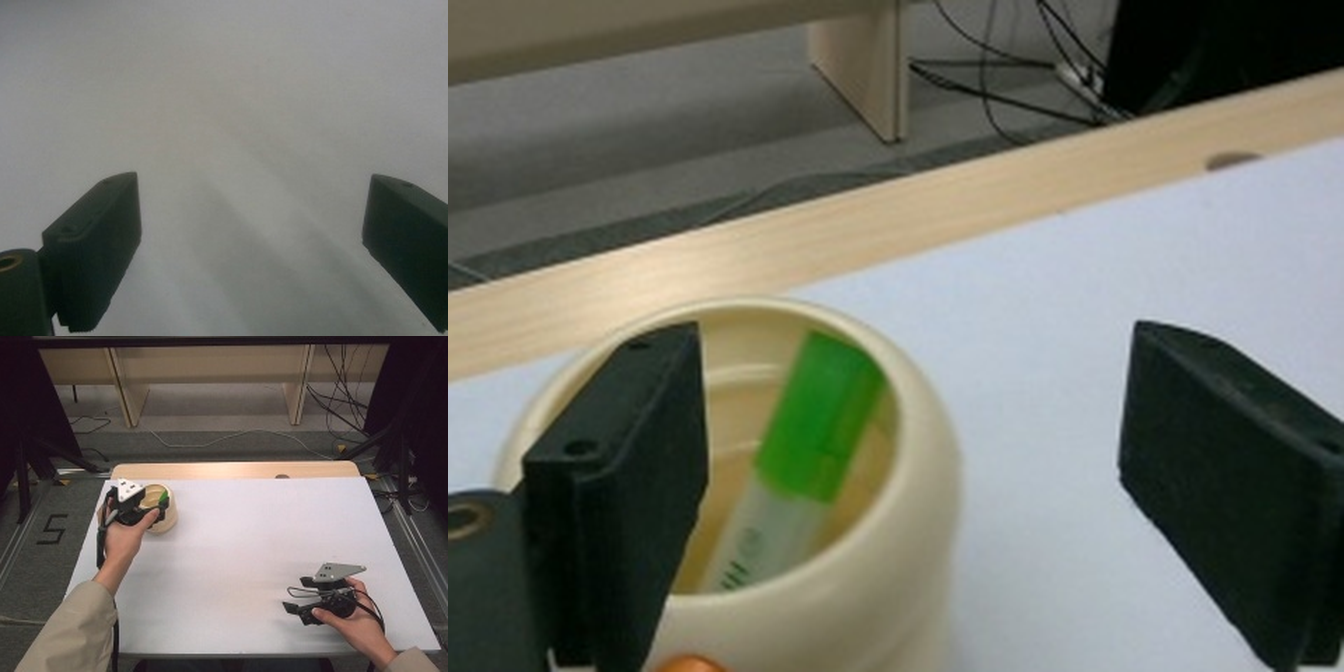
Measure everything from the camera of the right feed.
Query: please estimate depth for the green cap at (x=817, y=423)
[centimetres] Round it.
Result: The estimated depth of the green cap at (x=817, y=423) from the camera is 17 cm.
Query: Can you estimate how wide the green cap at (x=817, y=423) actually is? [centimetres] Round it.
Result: A grasp on the green cap at (x=817, y=423) requires a jaw opening of about 2 cm.
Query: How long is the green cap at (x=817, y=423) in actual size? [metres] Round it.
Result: Measured along its longest side, the green cap at (x=817, y=423) is about 0.04 m.
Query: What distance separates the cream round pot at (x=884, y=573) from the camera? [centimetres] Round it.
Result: The cream round pot at (x=884, y=573) sits 13 cm from the camera.
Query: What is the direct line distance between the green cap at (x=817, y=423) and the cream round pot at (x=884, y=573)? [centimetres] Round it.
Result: The distance from the green cap at (x=817, y=423) to the cream round pot at (x=884, y=573) is 5 cm.
